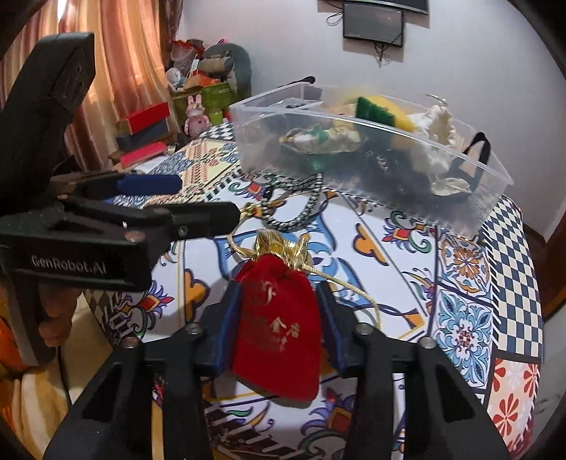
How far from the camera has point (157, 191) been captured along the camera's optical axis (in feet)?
0.533

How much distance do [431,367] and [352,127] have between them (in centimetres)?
15.2

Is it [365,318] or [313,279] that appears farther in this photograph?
[313,279]

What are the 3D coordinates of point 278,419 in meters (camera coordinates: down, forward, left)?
(0.091, 0.079, -0.001)

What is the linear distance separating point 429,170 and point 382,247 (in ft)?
0.231

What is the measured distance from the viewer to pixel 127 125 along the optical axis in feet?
2.527

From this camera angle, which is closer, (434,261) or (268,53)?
(434,261)

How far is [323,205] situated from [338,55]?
153.9 cm

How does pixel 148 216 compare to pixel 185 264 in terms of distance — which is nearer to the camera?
pixel 148 216

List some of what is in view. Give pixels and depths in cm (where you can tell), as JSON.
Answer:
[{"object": "red velvet pouch", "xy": [276, 326], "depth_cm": 9.3}, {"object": "patterned tablecloth", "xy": [460, 318]}]

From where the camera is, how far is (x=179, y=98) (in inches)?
52.65

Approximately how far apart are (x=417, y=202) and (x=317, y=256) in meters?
0.098

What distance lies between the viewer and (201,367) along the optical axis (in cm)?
6.1

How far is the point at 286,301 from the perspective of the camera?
0.326 ft

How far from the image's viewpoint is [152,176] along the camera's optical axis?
6.14 inches

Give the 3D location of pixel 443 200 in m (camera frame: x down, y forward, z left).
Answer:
(-0.027, 0.137, -0.134)

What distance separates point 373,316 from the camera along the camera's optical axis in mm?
113

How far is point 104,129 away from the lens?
1049mm
